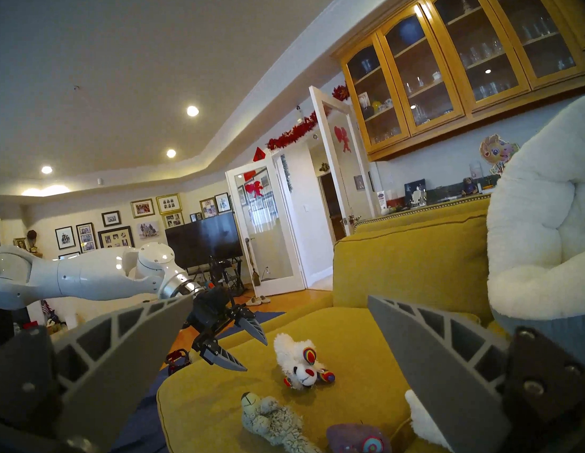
[request] How far is the spot at pixel (287, 154) located from the spot at pixel (317, 143) (metres)?
[reply] 0.57
[request] In this picture, how far from the camera is the spot at pixel (317, 143) (metres)?
[reply] 3.57
[request] hey which is further back, the spot at pixel (425, 78) or the spot at pixel (248, 212)
[reply] spot at pixel (248, 212)
[request] how far between the spot at pixel (262, 285) and the spot at pixel (92, 140)
Give it in metres.
[reply] 3.25
[request] how far apart the spot at pixel (317, 266) and the spot at pixel (248, 212)
Give it in metres.
[reply] 1.42
